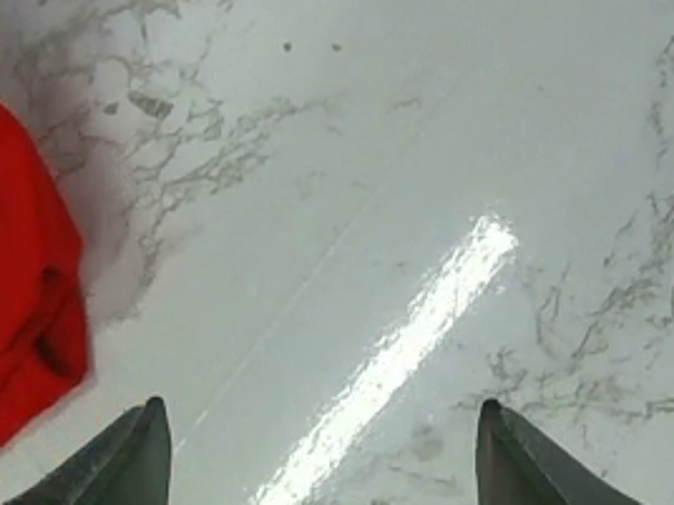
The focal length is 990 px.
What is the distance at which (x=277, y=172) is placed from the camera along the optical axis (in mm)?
405

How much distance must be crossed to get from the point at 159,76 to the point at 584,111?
19.0cm

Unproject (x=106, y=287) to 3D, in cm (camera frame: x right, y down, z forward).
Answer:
(-10.3, 1.6, 43.8)

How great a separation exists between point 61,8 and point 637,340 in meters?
0.307

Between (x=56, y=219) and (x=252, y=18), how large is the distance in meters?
0.118

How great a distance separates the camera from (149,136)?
0.437 meters

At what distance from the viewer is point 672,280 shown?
33.0cm

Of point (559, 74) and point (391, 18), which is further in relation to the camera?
point (391, 18)

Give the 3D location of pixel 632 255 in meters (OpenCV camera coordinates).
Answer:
(0.101, 0.001, 0.337)

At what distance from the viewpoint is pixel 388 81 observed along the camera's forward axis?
0.387 metres

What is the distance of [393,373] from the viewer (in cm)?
37.1

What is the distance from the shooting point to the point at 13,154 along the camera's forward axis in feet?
1.320

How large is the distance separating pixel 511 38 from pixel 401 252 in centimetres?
8.9

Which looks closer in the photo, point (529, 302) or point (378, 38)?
point (529, 302)

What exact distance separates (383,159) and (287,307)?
0.070 meters

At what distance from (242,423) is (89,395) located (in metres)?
0.081

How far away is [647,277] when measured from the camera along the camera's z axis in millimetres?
334

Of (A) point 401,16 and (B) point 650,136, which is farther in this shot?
(A) point 401,16

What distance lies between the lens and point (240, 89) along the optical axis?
418 millimetres

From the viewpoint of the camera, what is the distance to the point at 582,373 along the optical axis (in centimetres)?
33.9

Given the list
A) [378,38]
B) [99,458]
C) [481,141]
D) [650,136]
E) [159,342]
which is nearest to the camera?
[99,458]

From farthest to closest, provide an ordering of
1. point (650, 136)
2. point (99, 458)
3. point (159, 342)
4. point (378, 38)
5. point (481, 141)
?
point (159, 342) → point (378, 38) → point (481, 141) → point (650, 136) → point (99, 458)

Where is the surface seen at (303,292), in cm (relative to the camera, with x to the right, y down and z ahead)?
(-1.4, 1.6, 39.2)
